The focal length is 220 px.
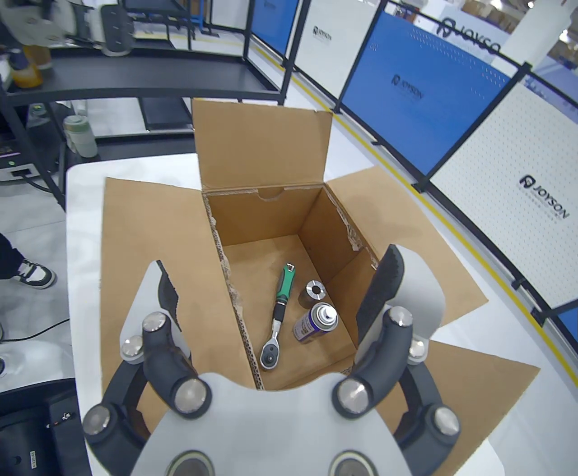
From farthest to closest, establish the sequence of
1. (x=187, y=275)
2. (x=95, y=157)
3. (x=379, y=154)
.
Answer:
(x=379, y=154) → (x=95, y=157) → (x=187, y=275)

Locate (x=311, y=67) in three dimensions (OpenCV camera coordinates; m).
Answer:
(0.457, -2.336, 2.847)

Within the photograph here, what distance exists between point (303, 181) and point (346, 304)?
0.241m

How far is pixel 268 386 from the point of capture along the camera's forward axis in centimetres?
33.8

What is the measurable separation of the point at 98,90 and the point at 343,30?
115.62 inches

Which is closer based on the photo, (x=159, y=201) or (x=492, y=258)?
(x=159, y=201)

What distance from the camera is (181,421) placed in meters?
0.052

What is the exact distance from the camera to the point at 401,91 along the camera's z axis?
2.096m

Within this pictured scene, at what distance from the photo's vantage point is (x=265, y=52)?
3250mm

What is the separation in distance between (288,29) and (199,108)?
3.639 metres

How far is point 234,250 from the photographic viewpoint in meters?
0.463

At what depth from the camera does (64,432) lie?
474 millimetres

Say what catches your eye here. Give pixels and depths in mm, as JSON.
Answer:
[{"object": "small purple-and-white spray can", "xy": [314, 322], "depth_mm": 317}, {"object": "green-handled ratchet", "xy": [277, 310], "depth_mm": 389}]

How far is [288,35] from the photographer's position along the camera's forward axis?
2.804 m

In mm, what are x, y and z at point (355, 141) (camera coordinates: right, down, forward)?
(886, -1110, 2446)

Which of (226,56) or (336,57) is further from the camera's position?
(336,57)

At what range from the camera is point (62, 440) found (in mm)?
463

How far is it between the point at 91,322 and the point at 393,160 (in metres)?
2.821
